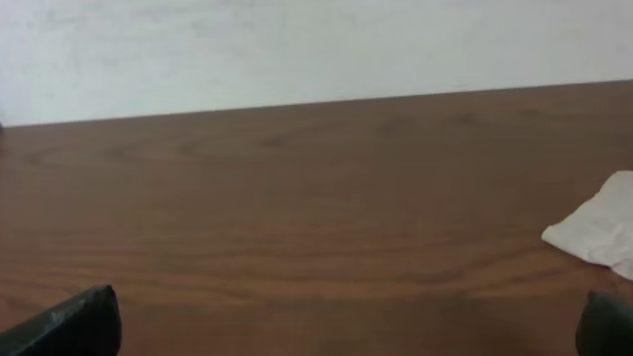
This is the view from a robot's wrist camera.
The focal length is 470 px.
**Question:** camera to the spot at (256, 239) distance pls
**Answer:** 0.403 metres.

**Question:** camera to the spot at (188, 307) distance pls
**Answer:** 0.346 metres.

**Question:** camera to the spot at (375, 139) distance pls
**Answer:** 0.519 metres.

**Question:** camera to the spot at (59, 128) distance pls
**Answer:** 0.671 metres.

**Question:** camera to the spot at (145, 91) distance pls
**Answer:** 0.645 metres.

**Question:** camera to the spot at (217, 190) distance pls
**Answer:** 0.476 metres.

